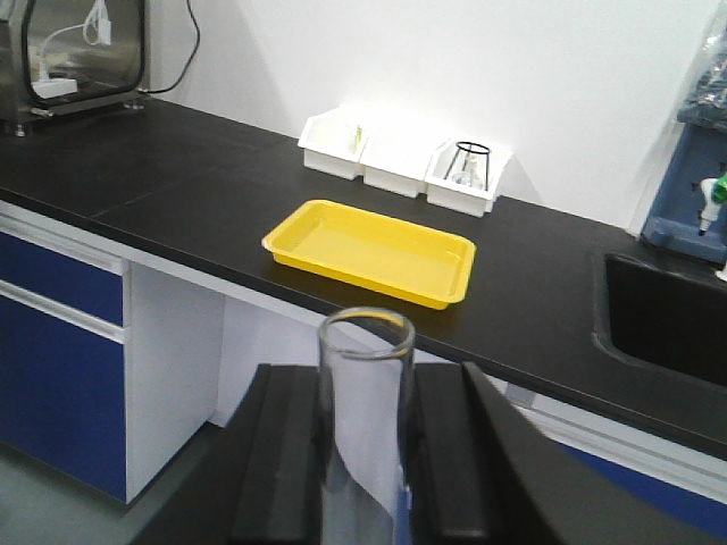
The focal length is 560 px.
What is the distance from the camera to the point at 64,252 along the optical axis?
1019mm

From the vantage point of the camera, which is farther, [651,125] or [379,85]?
[379,85]

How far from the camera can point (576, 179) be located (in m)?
1.370

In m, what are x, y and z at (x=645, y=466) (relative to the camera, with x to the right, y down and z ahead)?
(0.386, 0.291, 0.772)

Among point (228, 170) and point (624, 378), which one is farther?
point (228, 170)

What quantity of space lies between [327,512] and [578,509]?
0.052 m

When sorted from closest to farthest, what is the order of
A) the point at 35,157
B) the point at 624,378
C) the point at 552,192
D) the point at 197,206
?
the point at 624,378
the point at 197,206
the point at 35,157
the point at 552,192

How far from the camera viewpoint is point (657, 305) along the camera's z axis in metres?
1.188

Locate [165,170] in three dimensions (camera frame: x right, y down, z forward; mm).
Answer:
(-418, -175, 1194)

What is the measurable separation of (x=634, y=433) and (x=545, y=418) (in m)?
0.112

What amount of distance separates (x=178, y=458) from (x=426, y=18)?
1260 mm

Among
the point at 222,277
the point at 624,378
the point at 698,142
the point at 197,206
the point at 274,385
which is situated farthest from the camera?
the point at 698,142

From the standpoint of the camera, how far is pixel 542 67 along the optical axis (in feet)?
4.281

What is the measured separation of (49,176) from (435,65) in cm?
89.2

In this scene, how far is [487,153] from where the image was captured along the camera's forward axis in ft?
4.218

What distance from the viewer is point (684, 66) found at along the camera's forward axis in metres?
1.210

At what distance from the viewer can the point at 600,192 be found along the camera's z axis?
1360 millimetres

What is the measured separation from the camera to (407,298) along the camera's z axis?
85.6 cm

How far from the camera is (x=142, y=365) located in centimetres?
113.0

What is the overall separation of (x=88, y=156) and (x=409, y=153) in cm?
75.9

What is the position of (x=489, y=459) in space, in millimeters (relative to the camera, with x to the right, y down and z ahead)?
(21, 34, 92)

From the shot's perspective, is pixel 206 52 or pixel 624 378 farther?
pixel 206 52

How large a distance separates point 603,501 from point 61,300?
1168 millimetres
